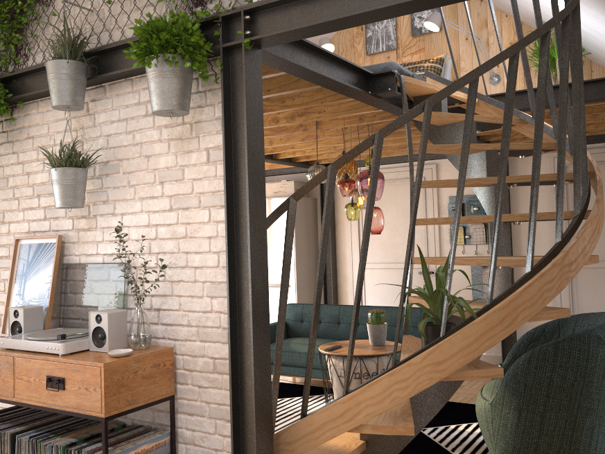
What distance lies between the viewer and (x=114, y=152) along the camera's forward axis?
129 inches

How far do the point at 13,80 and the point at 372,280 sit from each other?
16.6ft

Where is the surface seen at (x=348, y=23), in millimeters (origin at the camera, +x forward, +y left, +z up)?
(2511, -191, 839)

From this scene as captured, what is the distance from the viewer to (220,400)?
2896mm

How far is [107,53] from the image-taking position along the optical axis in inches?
128

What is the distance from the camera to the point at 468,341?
261cm

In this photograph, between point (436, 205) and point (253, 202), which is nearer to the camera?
point (253, 202)

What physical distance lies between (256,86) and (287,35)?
275 millimetres

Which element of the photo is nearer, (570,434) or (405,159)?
(570,434)

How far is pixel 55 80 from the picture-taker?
10.3 feet

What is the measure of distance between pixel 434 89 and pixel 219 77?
1.80 metres

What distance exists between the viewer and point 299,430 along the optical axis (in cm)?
280

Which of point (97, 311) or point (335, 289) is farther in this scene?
point (335, 289)

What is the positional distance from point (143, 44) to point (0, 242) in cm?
187

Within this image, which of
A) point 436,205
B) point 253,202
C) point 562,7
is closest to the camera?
point 253,202

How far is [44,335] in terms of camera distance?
3053 millimetres

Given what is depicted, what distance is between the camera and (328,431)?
2722 millimetres

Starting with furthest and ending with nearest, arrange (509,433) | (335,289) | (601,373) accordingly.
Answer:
(335,289), (509,433), (601,373)

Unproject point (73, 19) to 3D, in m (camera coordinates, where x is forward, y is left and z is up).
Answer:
(3.47, 1.30, 1.18)

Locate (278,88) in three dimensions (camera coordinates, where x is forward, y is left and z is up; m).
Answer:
(3.80, 0.15, 0.86)

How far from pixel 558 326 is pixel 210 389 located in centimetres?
246

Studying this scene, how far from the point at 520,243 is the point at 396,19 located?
3.07 metres

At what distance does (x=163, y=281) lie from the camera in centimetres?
309
